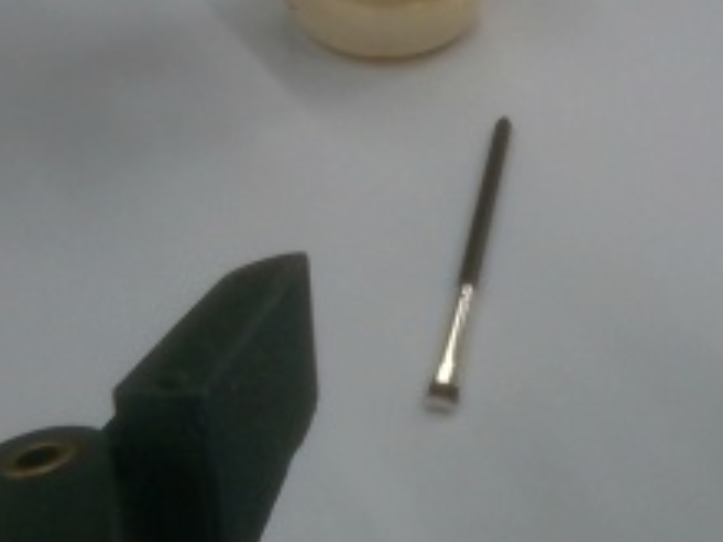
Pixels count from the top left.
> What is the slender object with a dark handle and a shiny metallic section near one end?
A small brush
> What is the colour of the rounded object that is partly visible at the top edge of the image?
The object is cream-coloured.
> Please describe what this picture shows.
A small brush lies on a pale surface, with a dark gripper finger at the lower left and part of a cream-coloured, rounded object at the top edge.
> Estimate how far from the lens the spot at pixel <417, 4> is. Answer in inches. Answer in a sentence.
It's 13.2 inches away.
